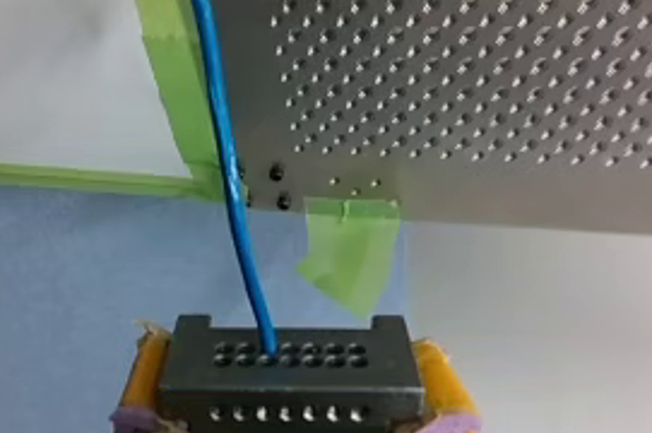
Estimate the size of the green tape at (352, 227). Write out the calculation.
Actual span ≈ 7.7 cm
Edge pixels: (342, 304), (354, 201)
Span in the image = √((354 - 342)² + (304 - 201)²) = 104 px
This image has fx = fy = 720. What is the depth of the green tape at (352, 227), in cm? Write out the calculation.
Distance = focal length × actual span / span in the image = 720 × 7.7 / 104 = 53.3 cm
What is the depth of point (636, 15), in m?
0.38
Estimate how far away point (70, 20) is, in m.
0.47
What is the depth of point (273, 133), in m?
0.50
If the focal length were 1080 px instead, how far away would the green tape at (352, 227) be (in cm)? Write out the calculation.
Distance = focal length × actual span / span in the image = 1080 × 7.7 / 104 = 80.0 cm
